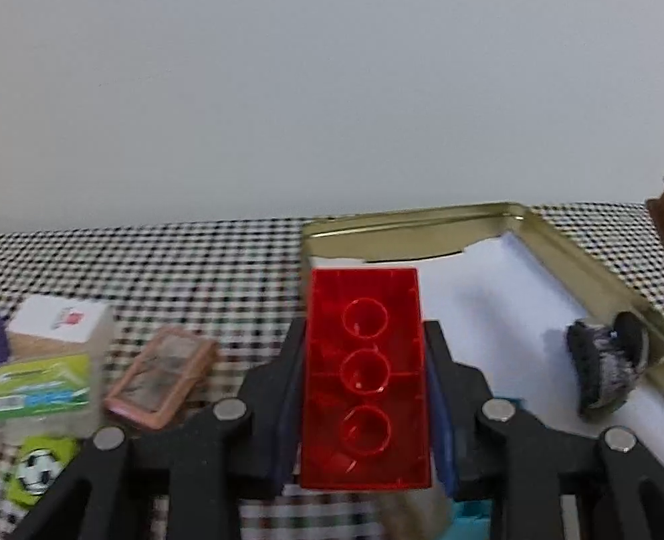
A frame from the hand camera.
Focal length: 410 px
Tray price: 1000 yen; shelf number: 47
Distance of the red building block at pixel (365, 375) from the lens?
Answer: 10.7 cm
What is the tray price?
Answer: The tray price is 1000 yen.
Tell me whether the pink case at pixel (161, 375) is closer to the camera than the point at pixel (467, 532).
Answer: no
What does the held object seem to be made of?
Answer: It seems to be made of shiny plastic.
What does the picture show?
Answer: A black gripper holds a red toy brick over a checked surface with a gold-rimmed tray and several small items.
